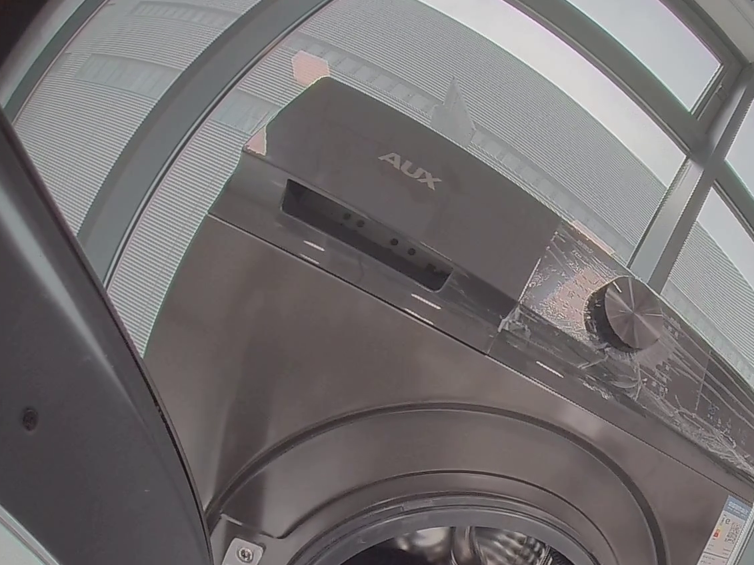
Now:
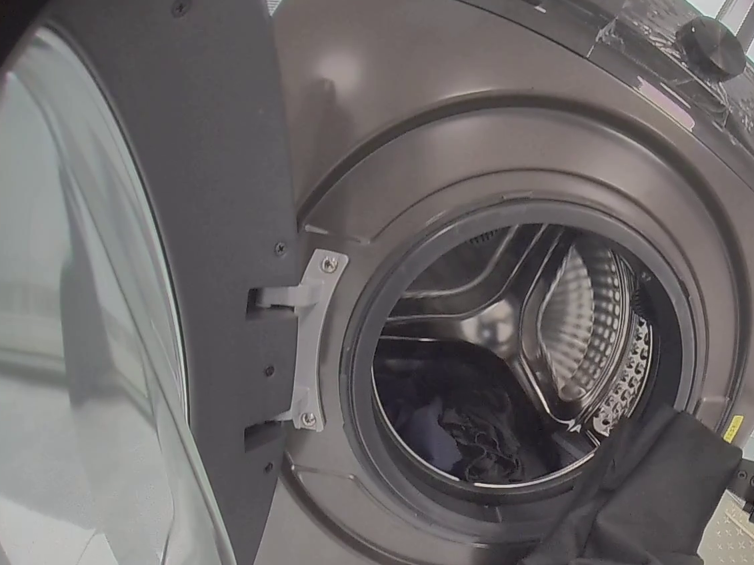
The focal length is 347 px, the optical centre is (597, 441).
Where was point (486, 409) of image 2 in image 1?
out of view
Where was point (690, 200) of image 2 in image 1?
[601, 477]
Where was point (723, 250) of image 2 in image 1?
[636, 514]
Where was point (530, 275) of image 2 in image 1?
hidden
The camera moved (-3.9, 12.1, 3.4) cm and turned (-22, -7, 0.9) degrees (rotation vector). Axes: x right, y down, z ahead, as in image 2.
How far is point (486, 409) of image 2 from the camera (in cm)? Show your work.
Same point in image 1: out of view, so can't triangulate
Depth ≈ 45.1 cm
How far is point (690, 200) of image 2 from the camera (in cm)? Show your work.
Same point in image 1: (601, 477)
Lens distortion: too large to triangulate
Depth ≈ 25.2 cm
